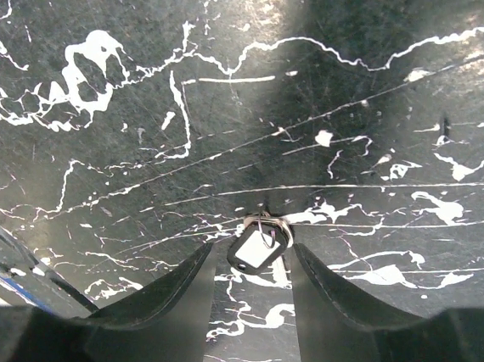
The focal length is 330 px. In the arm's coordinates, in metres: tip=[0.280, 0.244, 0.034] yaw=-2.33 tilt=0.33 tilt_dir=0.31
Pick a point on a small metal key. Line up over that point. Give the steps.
Small metal key: at (266, 237)
Where the gripper would land: (262, 227)
Offset right in the picture ≈ 0.002 m
Offset up in the picture ≈ -0.006 m
Picture right, in the arm's axes = (cos(yaw), sin(yaw)) = (cos(-2.33), sin(-2.33)) = (-0.688, -0.725)
Picture up, in the arm's axes = (-sin(yaw), cos(yaw)) = (0.725, -0.688)
Move = offset right × picture right + offset up × picture up = 0.002 × (-0.688, -0.725) + (-0.006) × (0.725, -0.688) = (-0.006, 0.003) m
Target = tip + move = (0.280, 0.244) + (-0.006, 0.003) = (0.274, 0.247) m
Length of the move = √((-0.006)² + 0.003²) = 0.007 m
Lined up before moving (within 0.02 m)? 0.007 < 0.02, so yes
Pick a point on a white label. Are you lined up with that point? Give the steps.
White label: at (252, 252)
Where the gripper would land: (262, 227)
Offset right in the picture ≈ -0.005 m
Offset up in the picture ≈ -0.020 m
Picture right, in the arm's axes = (cos(yaw), sin(yaw)) = (cos(-2.33), sin(-2.33)) = (-0.688, -0.725)
Picture up, in the arm's axes = (-sin(yaw), cos(yaw)) = (0.725, -0.688)
Move = offset right × picture right + offset up × picture up = -0.005 × (-0.688, -0.725) + (-0.020) × (0.725, -0.688) = (-0.011, 0.017) m
Target = tip + move = (0.280, 0.244) + (-0.011, 0.017) = (0.269, 0.261) m
Length of the move = √((-0.011)² + 0.017²) = 0.02025 m
Lined up (within 0.02 m)? 0.02025 ≥ 0.02, so no
